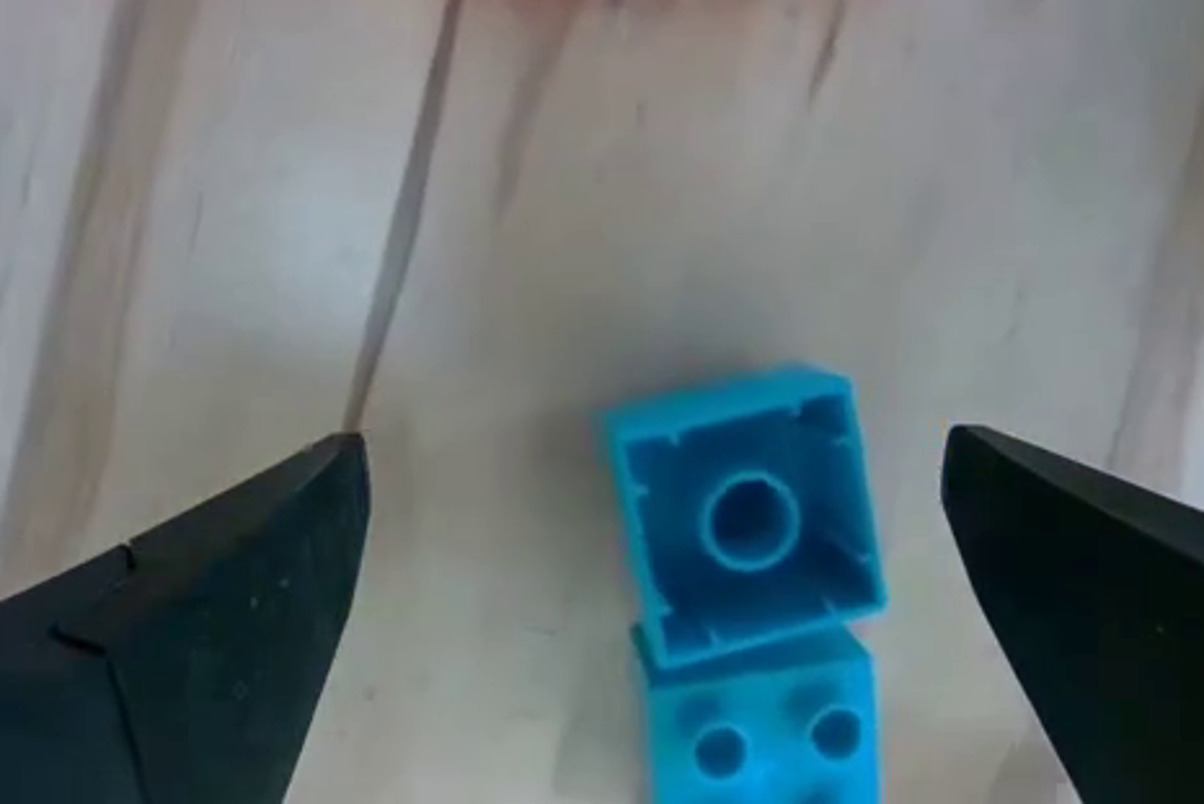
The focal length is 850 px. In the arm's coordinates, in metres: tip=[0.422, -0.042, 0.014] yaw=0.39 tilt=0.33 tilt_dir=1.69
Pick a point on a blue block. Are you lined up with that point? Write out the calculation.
Blue block: pixel (737, 456)
Where the gripper would land: (678, 482)
Offset right in the picture ~ 0.008 m
Offset up in the picture ~ 0.003 m
Picture right, in the arm's axes = (cos(yaw), sin(yaw)) = (cos(0.39), sin(0.39)) = (0.925, 0.380)
Picture up, in the arm's axes = (-sin(yaw), cos(yaw)) = (-0.380, 0.925)
Move = offset right * picture right + offset up * picture up = 0.008 * (0.925, 0.380) + 0.003 * (-0.380, 0.925) = (0.006, 0.006) m
Target = tip + move = (0.422, -0.042) + (0.006, 0.006) = (0.428, -0.036) m
Length of the move = sqrt(0.006**2 + 0.006**2) = 0.008 m
Lined up (within 0.02 m)? 0.008 < 0.02, so yes
